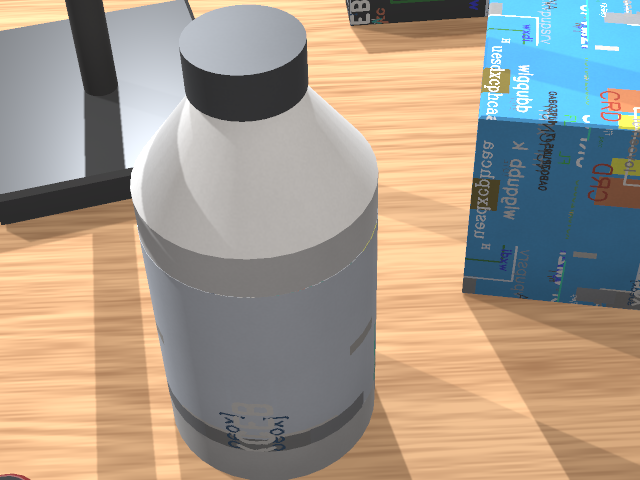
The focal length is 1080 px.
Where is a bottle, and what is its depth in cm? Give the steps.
Position in the image: (260, 252)
Edge pixels: (140, 241), (377, 241)
Span in the image = 377 − 140 = 237 px
Physical span ≈ 6.2 cm
Distance from the camera = focal length × physical span ÷ span in the image = 1080 × 6.2 ÷ 237 = 28.3 cm
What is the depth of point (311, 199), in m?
0.259
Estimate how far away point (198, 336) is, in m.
0.282
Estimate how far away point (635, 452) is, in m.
0.326
